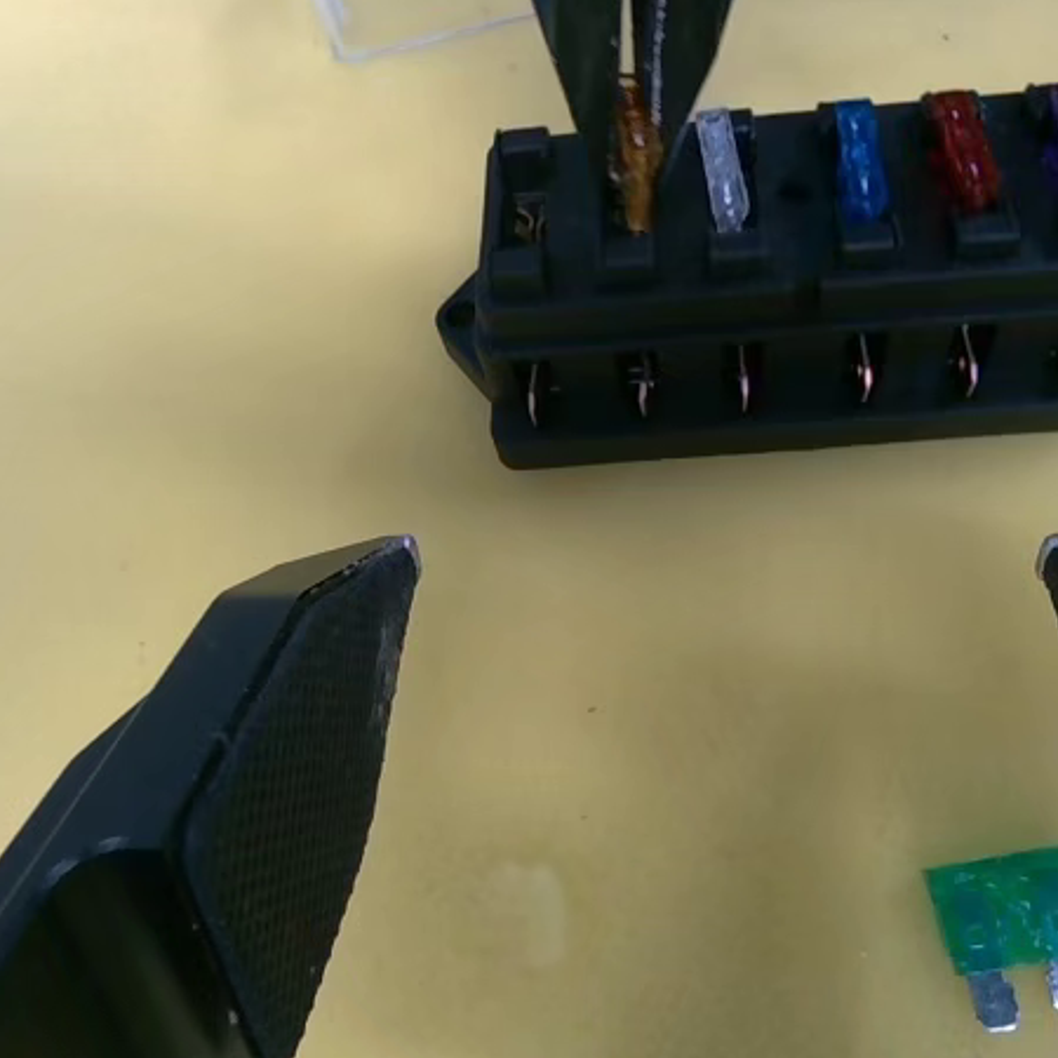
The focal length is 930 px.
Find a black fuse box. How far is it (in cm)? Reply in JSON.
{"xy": [809, 330], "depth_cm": 12.8}
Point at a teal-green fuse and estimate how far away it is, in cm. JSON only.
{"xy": [1012, 913], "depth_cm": 10.8}
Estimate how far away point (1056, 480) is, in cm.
14.4
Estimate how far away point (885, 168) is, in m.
0.132
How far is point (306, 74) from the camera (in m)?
0.200
